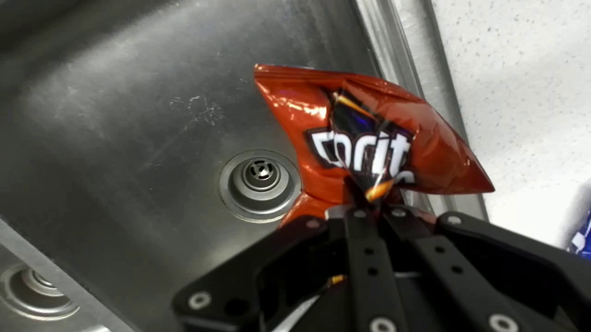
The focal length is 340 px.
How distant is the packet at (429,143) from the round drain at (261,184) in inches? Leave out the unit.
13.7
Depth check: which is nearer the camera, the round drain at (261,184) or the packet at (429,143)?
packet
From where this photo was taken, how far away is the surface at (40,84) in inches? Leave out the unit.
14.3
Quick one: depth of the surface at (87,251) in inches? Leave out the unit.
15.4
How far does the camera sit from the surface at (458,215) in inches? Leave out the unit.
4.8
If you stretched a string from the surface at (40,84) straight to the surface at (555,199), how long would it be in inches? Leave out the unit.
22.0
